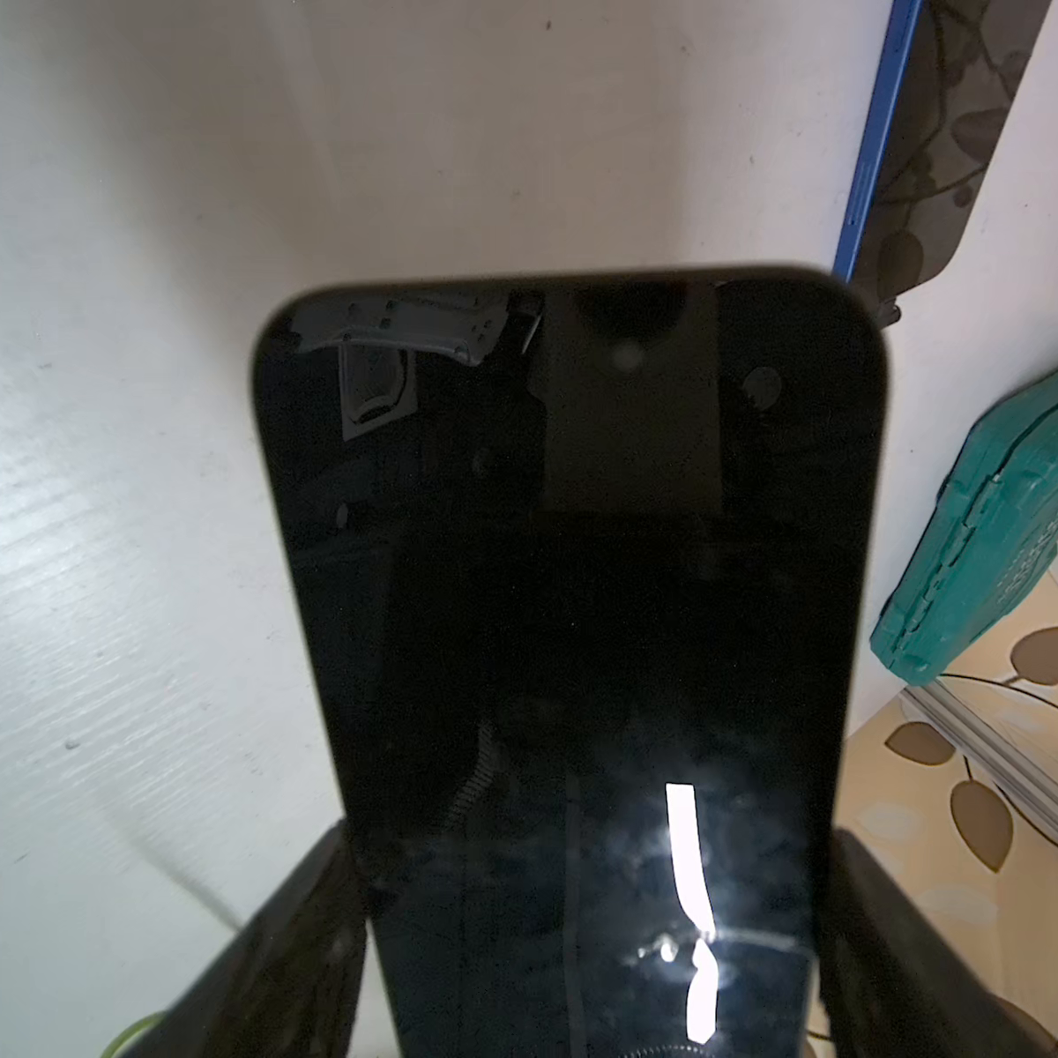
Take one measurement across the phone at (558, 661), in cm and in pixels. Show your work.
True span ≈ 7.2 cm
Edge pixels: (309, 661), (853, 661)
Apparent span = 853 - 309 = 544 px
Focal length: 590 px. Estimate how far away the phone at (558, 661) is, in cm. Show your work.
Distance = focal length · true span / apparent span = 590 · 7.2 / 544 = 7.8 cm
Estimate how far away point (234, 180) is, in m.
0.102
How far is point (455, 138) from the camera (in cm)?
11.9
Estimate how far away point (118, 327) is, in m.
0.105
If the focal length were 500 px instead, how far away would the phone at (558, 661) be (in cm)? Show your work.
Distance = focal length · true span / apparent span = 500 · 7.2 / 544 = 6.6 cm
